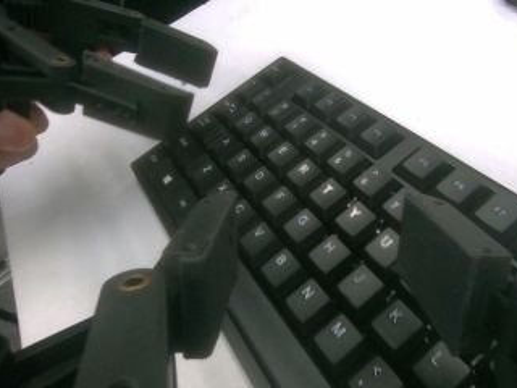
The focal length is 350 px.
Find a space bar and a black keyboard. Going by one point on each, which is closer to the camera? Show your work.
Space bar: at (288, 367), depth ~ 12.8 cm
Black keyboard: at (291, 144), depth ~ 18.9 cm
Compare the depths: 12.8 < 18.9
Closer: space bar
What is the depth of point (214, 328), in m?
0.075
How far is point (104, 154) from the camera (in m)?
0.264
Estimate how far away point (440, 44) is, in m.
0.240
